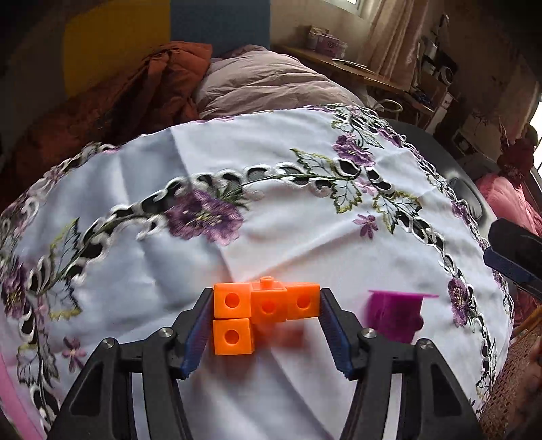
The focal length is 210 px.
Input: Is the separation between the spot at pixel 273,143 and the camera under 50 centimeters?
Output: Yes.
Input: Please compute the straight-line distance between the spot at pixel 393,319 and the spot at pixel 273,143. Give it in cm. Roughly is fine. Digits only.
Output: 21
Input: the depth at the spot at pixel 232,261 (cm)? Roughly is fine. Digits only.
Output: 14
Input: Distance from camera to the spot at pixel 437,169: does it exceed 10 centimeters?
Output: Yes.
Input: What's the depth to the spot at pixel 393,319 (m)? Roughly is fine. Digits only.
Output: 0.11
